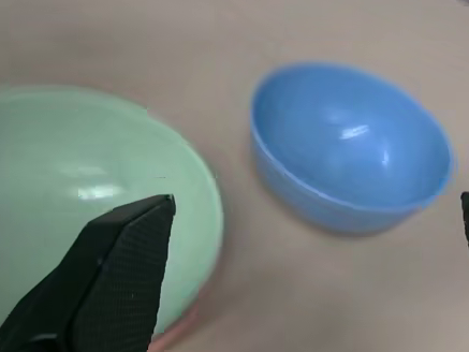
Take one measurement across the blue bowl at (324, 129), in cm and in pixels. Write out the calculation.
Actual span ~ 12.3 cm
Edge pixels: (267, 77), (415, 211)
Apparent span = sqrt((415 - 267)**2 + (211 - 77)**2) = 200 px
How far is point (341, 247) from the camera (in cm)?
26.1
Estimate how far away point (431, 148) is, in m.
0.300
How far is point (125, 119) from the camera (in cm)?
23.0
